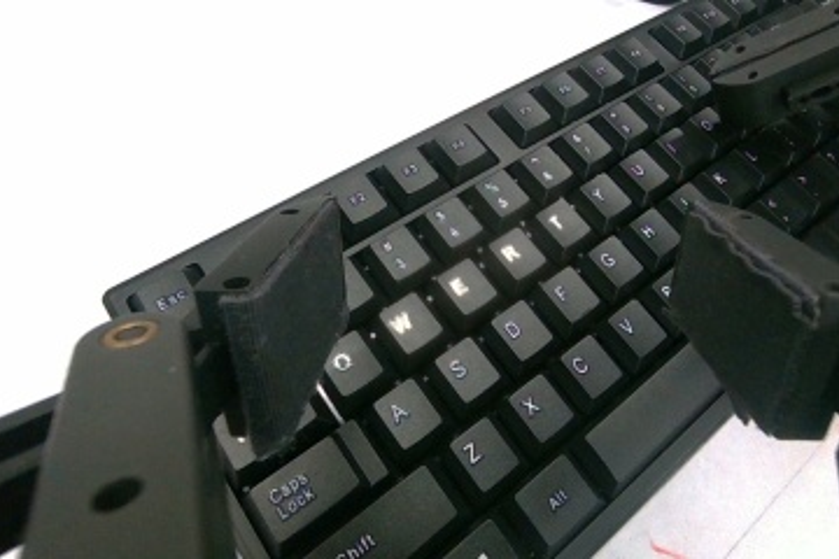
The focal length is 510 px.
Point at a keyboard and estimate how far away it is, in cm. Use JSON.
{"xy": [518, 401], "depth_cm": 13.2}
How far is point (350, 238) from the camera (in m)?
0.149
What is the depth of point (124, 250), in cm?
15.7
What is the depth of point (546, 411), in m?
0.132
